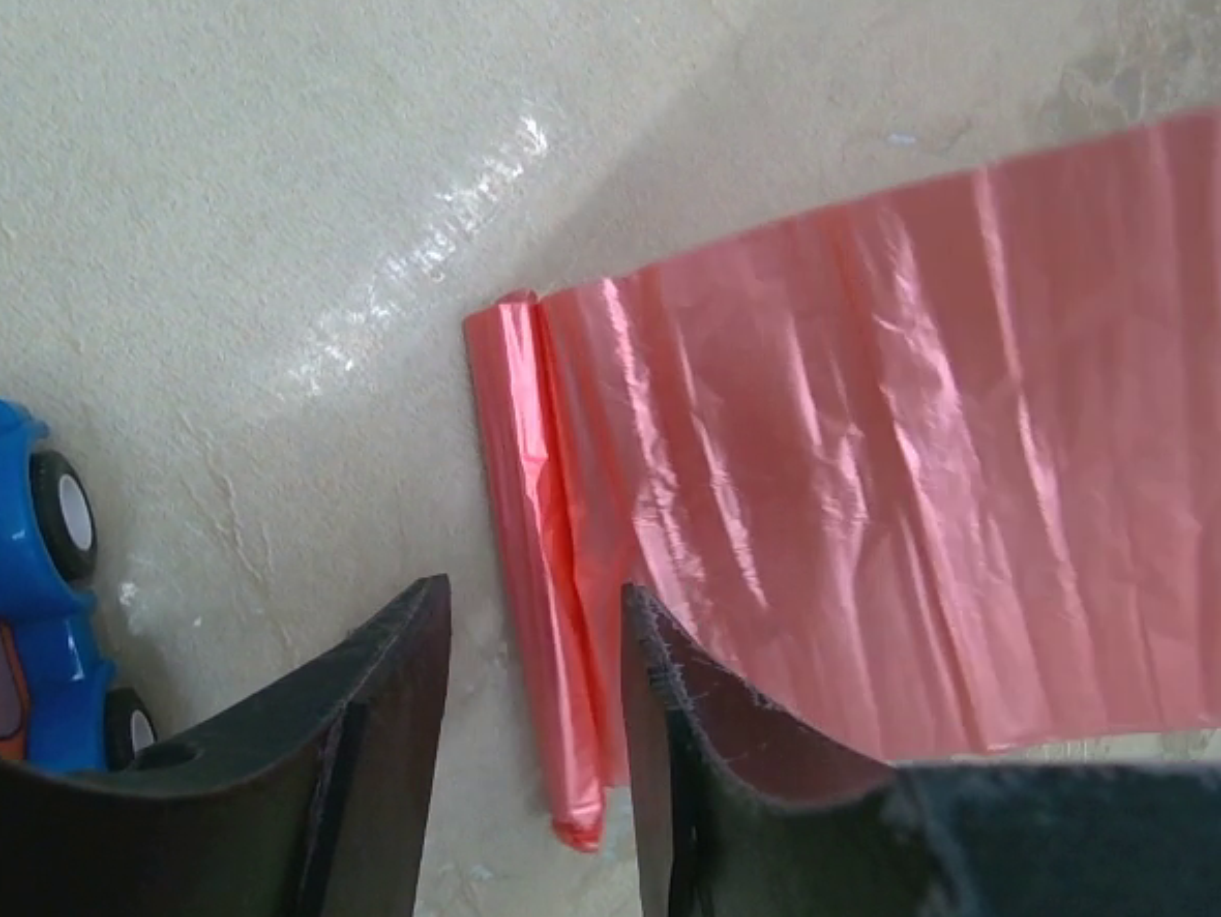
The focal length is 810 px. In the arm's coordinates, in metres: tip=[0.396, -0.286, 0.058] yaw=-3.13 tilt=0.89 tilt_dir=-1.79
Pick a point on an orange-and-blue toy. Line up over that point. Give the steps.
Orange-and-blue toy: pixel (7, 673)
Spot straight below the gripper: (493, 575)
Gap right in the image ≈ -0.089 m
Gap up in the image ≈ -0.011 m
Image right, in the arm's axes = (cos(yaw), sin(yaw)) = (cos(-3.13), sin(-3.13)) = (-1.000, -0.012)
Image up, in the arm's axes = (-sin(yaw), cos(yaw)) = (0.012, -1.000)
Move = gap right · image right + gap up · image up = -0.089 · (-1.000, -0.012) + (-0.011) · (0.012, -1.000) = (0.089, 0.012) m
New position = tip + move = (0.396, -0.286) + (0.089, 0.012) = (0.485, -0.274) m
Length of the move = √(0.089² + 0.012²) = 0.090 m
Lined up before the move (within 0.02 m)? 0.090 ≥ 0.02, so no
